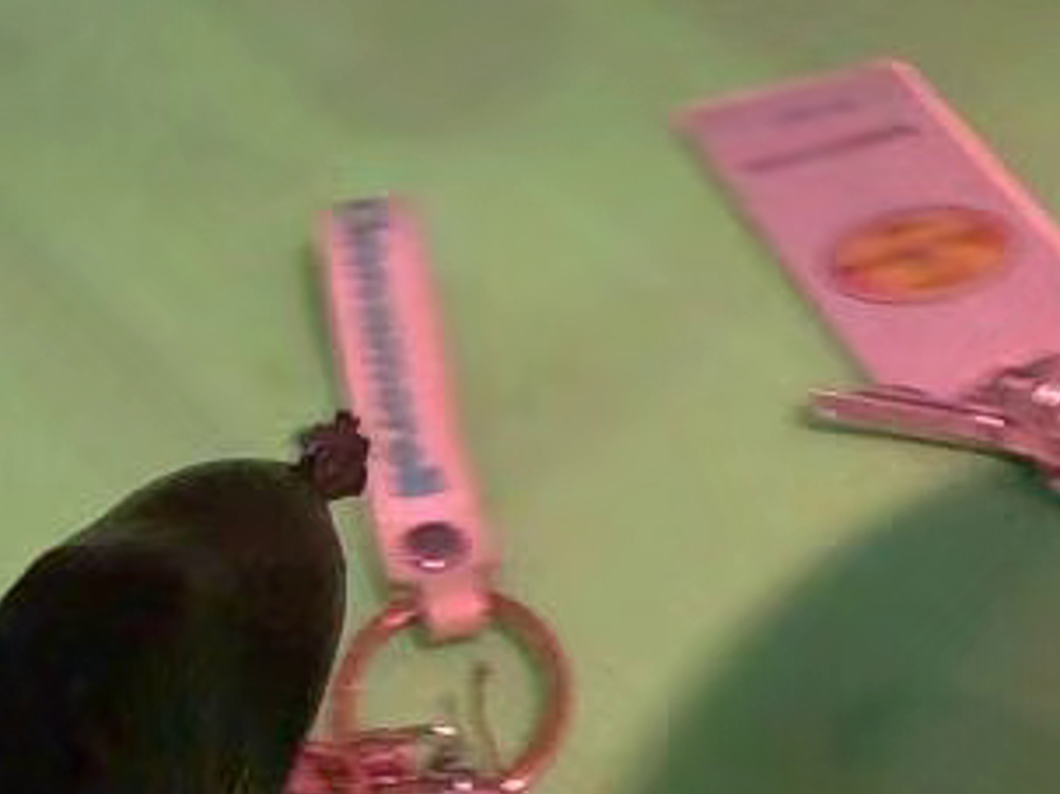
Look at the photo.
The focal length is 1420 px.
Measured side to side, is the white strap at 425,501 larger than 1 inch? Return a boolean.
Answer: false
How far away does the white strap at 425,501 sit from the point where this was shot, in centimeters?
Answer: 19.6 centimeters
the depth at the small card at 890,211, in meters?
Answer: 0.263 meters
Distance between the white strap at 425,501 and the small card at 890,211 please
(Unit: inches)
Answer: 4.3 inches
